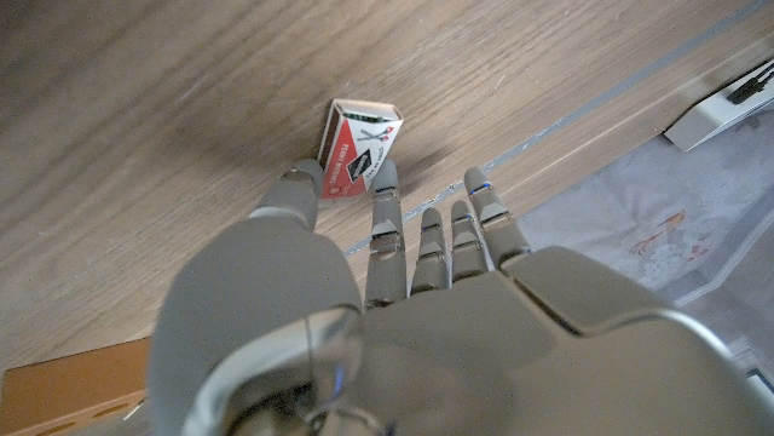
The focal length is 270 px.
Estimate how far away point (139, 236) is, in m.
0.137
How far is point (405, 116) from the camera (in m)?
0.155
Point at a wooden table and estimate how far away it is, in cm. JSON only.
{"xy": [146, 110], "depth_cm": 9.6}
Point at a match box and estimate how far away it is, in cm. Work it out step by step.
Pixel: (360, 149)
Opposite edges: (321, 144), (383, 159)
Span in pixels = √((383 - 321)² + (159 - 144)²) = 64 px
Actual span ≈ 3.5 cm
Distance = focal length × actual span / span in pixels = 270 × 3.5 / 64 = 14.8 cm
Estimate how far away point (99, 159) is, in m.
0.101
